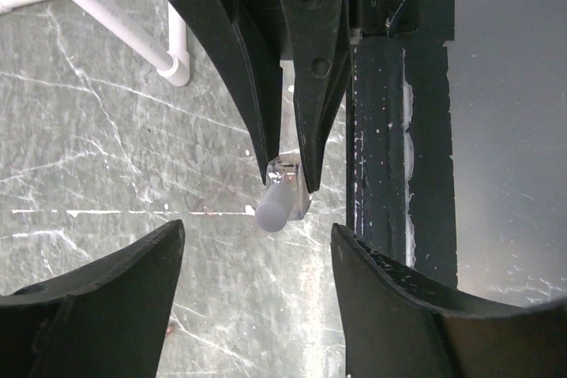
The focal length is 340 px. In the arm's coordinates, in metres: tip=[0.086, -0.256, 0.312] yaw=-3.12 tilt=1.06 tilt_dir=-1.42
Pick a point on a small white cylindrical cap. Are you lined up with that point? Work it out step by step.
Small white cylindrical cap: at (273, 210)
Going straight down, the gripper lands at: (263, 231)
Gap right in the image ~ 0.005 m
Gap up in the image ~ 0.010 m
Image right, in the arm's axes = (cos(yaw), sin(yaw)) = (cos(-3.12), sin(-3.12)) = (-1.000, -0.022)
Image up, in the arm's axes = (-sin(yaw), cos(yaw)) = (0.022, -1.000)
Move = gap right * image right + gap up * image up = 0.005 * (-1.000, -0.022) + 0.010 * (0.022, -1.000) = (-0.005, -0.010) m
Target = tip + move = (0.086, -0.256) + (-0.005, -0.010) = (0.081, -0.266) m
Length of the move = sqrt((-0.005)**2 + (-0.010)**2) = 0.011 m
Lined up (within 0.02 m)? 0.011 < 0.02, so yes
